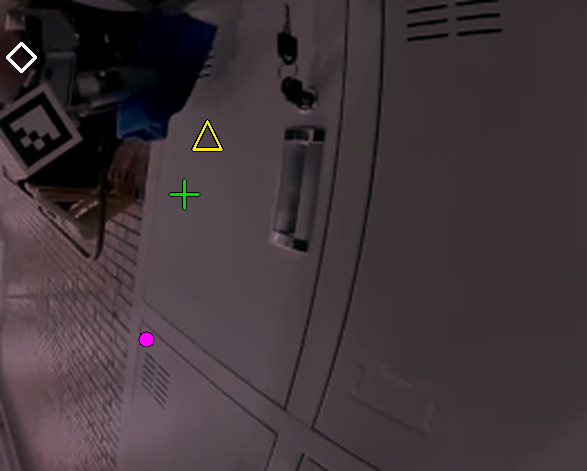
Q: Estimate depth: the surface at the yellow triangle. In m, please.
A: 0.366 m
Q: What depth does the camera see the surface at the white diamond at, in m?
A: 0.211 m
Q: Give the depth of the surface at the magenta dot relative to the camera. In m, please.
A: 0.493 m
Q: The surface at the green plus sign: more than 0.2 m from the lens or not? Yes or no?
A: yes
